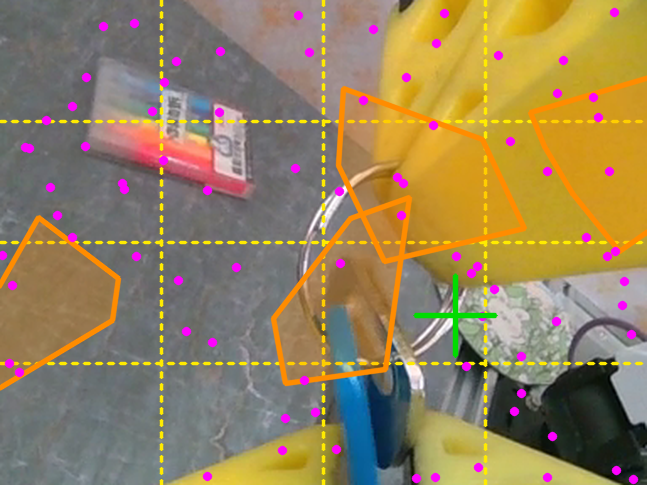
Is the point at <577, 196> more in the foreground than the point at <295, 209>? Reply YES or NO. YES
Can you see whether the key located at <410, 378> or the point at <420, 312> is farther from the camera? the point at <420, 312>
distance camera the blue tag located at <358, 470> approx. 2.8 inches
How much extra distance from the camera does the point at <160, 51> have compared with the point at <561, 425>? approx. 7.0 inches
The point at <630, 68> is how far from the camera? approx. 2.3 inches
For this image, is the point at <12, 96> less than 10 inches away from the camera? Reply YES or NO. NO
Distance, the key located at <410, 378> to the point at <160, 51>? approx. 23.7 inches
